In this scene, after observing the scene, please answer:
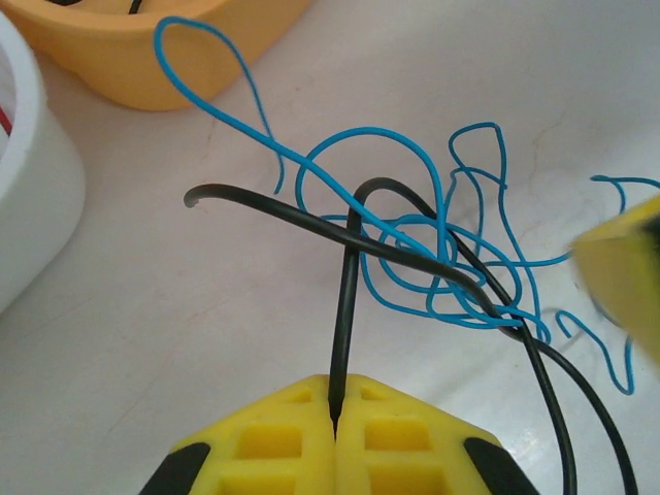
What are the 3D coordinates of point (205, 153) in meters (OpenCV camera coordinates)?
(-0.056, -0.042, 0.181)

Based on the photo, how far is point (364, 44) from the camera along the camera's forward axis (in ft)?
0.690

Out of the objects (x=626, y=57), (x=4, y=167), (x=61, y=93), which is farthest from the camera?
(x=626, y=57)

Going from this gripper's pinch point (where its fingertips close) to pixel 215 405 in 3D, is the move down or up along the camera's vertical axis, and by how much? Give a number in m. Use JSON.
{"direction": "down", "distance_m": 0.026}

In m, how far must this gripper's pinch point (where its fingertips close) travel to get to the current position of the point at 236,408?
0.079

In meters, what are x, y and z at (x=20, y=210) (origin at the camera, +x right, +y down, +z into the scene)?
(-0.088, -0.010, 0.113)

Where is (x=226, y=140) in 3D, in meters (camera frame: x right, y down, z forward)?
(-0.048, -0.048, 0.185)

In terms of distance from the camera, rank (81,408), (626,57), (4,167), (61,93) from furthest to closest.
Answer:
(626,57), (61,93), (81,408), (4,167)

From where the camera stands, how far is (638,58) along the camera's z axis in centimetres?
23.8

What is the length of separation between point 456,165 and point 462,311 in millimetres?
72

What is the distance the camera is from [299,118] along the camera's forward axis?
0.634 ft

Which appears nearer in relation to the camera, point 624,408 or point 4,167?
point 4,167

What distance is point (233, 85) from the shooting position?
19.3 cm

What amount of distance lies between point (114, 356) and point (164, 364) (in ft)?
0.062

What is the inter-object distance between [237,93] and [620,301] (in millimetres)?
172

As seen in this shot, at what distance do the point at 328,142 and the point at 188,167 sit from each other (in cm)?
6.5

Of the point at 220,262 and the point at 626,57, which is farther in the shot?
the point at 626,57

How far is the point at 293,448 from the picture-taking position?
7.2 centimetres

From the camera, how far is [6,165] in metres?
0.104

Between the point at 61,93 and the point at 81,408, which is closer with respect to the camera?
the point at 81,408

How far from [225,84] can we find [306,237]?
0.256ft

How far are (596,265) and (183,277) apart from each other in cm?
14.2

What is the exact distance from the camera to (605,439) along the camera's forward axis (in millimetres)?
175

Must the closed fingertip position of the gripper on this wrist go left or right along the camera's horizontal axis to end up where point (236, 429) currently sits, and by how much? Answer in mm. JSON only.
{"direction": "left", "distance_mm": 17}

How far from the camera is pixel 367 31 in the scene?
213 millimetres

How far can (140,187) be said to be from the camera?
17.3cm

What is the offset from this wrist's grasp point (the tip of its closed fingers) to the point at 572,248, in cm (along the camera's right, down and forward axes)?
(5.9, -3.5, 0.7)
